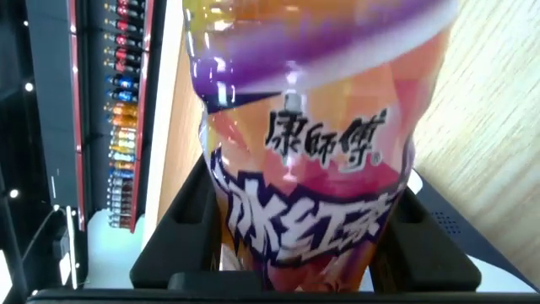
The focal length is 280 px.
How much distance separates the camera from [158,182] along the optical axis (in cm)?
20.4

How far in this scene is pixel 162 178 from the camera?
20.0cm
